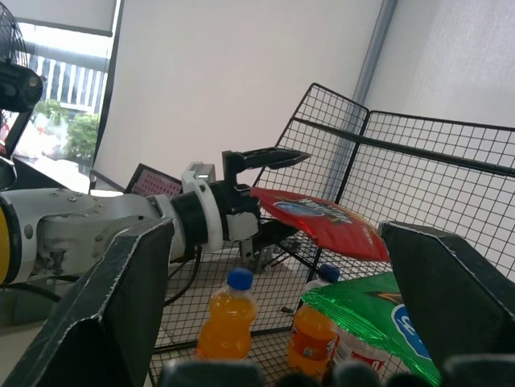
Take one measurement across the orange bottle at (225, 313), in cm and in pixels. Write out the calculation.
Real size ≈ 4.9 cm
Endpoints: (210, 311), (253, 319)
Apparent size = √((253 - 210)² + (319 - 311)²) = 44 px
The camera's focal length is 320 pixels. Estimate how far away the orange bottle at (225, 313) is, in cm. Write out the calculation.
Depth = focal length · real size / apparent size = 320 · 4.9 / 44 = 35.6 cm
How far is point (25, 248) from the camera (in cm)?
20.7
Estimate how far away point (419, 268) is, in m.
0.082
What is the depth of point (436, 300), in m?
0.075
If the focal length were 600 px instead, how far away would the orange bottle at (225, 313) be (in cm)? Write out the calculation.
Depth = focal length · real size / apparent size = 600 · 4.9 / 44 = 66.8 cm
